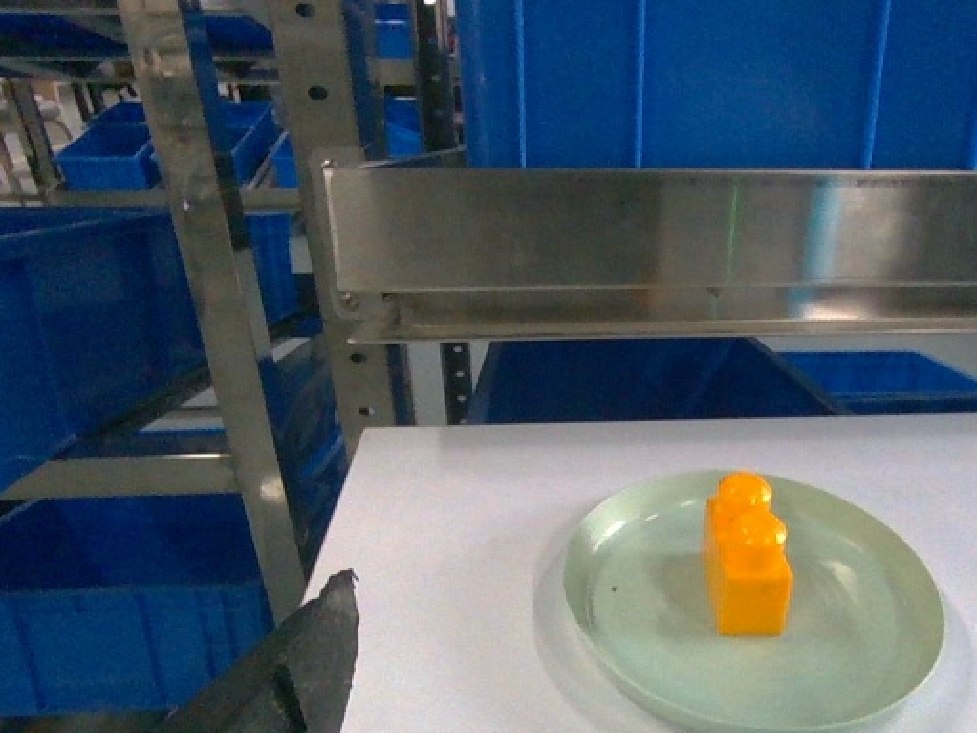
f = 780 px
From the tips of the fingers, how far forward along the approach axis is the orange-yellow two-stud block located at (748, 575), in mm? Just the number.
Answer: 192
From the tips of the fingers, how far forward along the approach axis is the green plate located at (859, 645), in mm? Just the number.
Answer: 186
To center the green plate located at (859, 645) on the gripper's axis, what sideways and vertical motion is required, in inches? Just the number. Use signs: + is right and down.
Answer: (4, 7)
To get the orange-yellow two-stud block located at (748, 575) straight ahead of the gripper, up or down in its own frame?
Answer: down
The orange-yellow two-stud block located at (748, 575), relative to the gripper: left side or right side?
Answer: right
